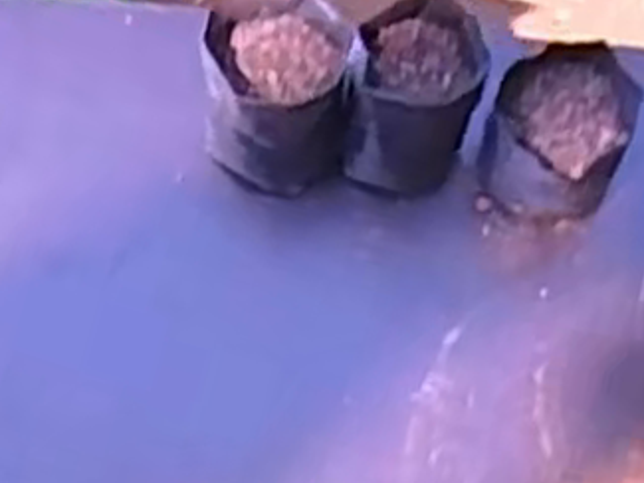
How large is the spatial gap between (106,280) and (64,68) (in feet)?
0.361

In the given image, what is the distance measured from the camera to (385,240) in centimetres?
67.3

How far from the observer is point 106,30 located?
700mm

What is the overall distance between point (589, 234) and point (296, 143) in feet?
0.487

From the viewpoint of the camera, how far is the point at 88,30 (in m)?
0.696

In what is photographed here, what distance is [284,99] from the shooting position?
616 mm

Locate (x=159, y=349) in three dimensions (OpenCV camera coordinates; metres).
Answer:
(-0.073, 0.049, 0.642)

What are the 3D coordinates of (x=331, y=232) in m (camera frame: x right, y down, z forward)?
(0.004, -0.004, 0.672)

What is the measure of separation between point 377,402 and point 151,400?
0.330 ft

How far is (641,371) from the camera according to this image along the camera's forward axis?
2.132 ft

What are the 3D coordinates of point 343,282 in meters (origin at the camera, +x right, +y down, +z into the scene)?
(0.010, 0.019, 0.659)

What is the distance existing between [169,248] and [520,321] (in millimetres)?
164

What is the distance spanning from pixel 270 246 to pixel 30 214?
0.113m

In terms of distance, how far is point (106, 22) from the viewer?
2.303 ft

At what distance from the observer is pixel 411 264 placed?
26.29 inches

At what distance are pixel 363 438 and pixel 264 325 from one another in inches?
2.67

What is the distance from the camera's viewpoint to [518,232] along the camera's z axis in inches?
26.68

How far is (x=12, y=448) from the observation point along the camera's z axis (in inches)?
24.51
